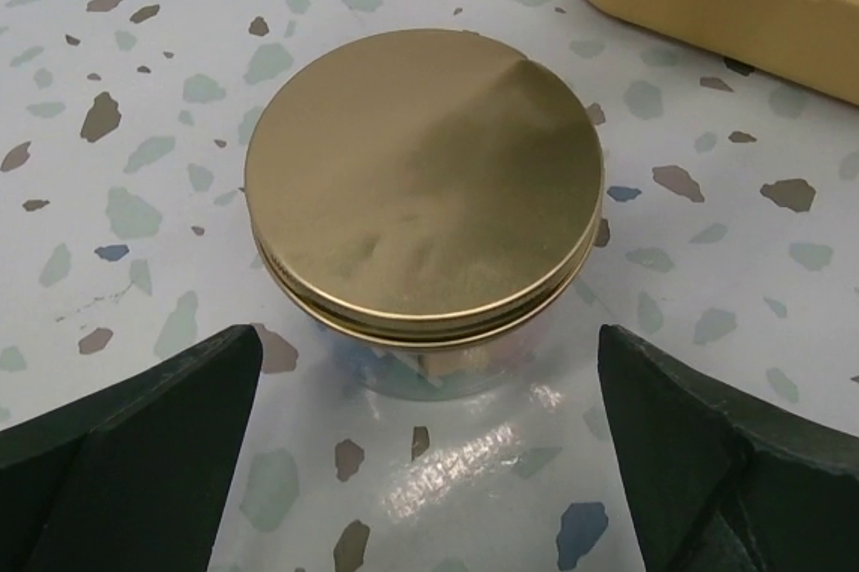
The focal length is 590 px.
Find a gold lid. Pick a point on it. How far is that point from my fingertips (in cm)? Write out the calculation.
Where the fingertips would meet: at (427, 341), depth ~ 14.8 cm
Gold lid: at (425, 173), depth ~ 13.0 cm
Forward = object depth - fingertip depth = 13.0 - 14.8 = -1.8 cm
Right of the fingertips ~ 0.1 cm
Down from the fingertips ~ -4.0 cm
Straight-line distance = sqrt(forward**2 + right**2 + down**2) = sqrt((-1.8)**2 + 0.1**2 + (-4.0)**2) = 4.4 cm
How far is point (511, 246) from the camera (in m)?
0.122
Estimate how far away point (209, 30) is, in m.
0.249
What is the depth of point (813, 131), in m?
0.226
